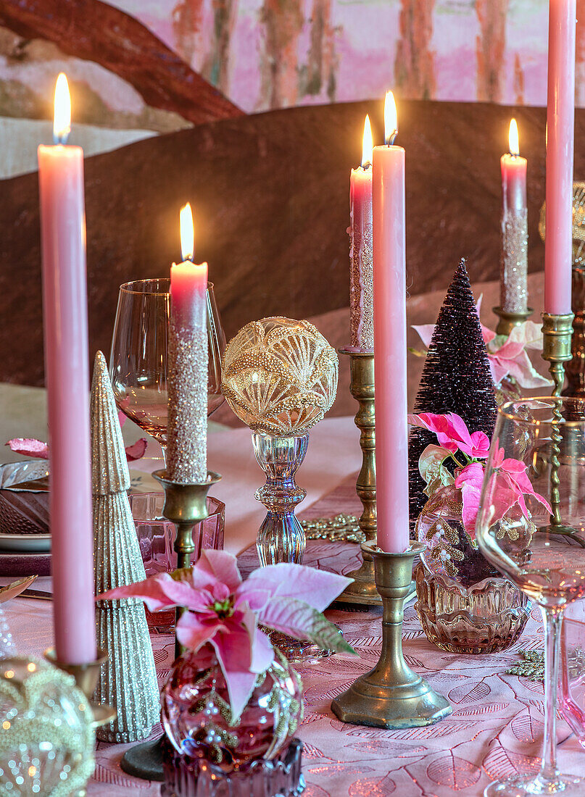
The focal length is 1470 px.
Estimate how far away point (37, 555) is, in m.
1.086
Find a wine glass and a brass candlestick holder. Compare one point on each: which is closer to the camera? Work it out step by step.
Wine glass: at (151, 353), depth ≈ 104.1 cm
Brass candlestick holder: at (185, 518), depth ≈ 80.4 cm
Depths: 80.4 < 104.1
Answer: brass candlestick holder
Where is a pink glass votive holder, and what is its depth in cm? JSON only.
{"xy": [164, 542], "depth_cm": 104.9}
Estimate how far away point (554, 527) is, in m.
0.854
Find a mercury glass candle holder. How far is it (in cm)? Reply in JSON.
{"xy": [280, 497], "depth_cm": 104.5}
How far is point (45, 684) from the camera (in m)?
0.744
